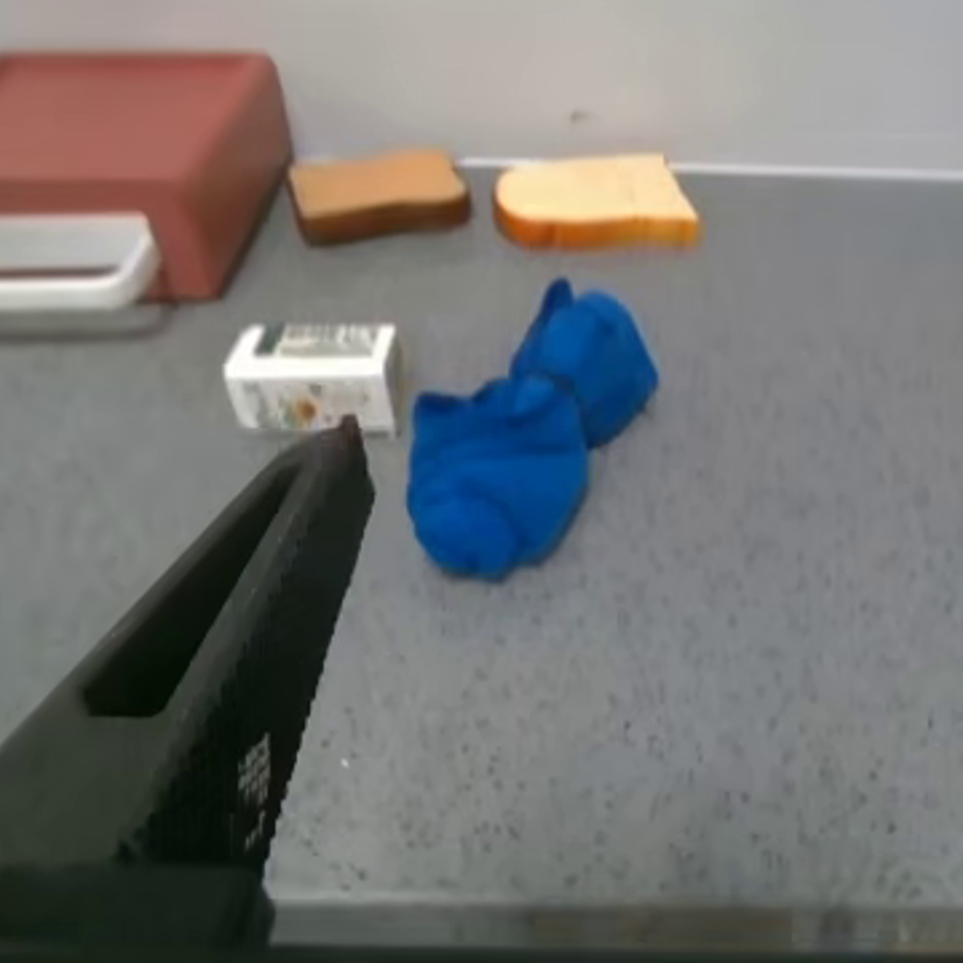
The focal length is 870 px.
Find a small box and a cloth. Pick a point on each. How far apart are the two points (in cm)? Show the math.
Small box: at (308, 373), depth: about 41.2 cm
Cloth: at (504, 440), depth: about 36.5 cm
Gap across the image: about 10.5 cm
Depth gap = 41.2 - 36.5 = 4.7 cm
Total distance = sqrt(gap across the image^2 + depth gap^2) = sqrt(10.5^2 + 4.7^2) = 11.5 cm
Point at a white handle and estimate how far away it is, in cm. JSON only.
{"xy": [46, 242], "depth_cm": 48.7}
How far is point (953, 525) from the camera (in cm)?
40.7
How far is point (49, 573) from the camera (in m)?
0.37
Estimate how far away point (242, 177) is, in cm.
56.3
